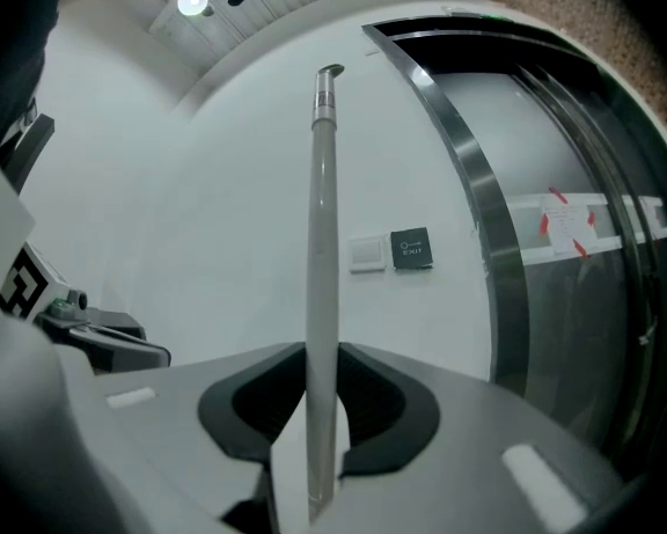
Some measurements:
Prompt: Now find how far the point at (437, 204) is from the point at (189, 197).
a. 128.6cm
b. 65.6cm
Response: a

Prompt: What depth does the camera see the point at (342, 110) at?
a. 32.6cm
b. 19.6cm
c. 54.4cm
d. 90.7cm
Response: c

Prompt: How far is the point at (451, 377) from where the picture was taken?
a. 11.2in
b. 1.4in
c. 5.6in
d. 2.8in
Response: a

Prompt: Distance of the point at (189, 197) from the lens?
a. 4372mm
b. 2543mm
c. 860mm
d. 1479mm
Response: c

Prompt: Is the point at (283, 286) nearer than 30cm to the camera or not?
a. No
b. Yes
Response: a

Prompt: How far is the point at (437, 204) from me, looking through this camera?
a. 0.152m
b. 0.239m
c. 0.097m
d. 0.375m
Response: d

